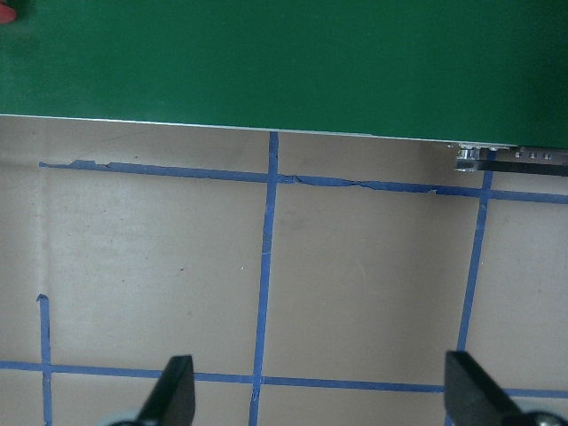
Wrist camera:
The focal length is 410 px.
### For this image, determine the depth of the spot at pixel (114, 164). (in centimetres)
44.2

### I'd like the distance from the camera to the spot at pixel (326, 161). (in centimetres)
44.8

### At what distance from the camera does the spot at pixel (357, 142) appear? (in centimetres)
44.4

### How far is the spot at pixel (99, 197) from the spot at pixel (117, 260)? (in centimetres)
7.3

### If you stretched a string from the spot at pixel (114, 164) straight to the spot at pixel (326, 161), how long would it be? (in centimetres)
22.8

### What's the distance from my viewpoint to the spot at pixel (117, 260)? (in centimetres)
46.1

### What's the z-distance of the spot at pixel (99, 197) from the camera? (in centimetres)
44.8

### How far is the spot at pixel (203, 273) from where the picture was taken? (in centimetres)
46.7

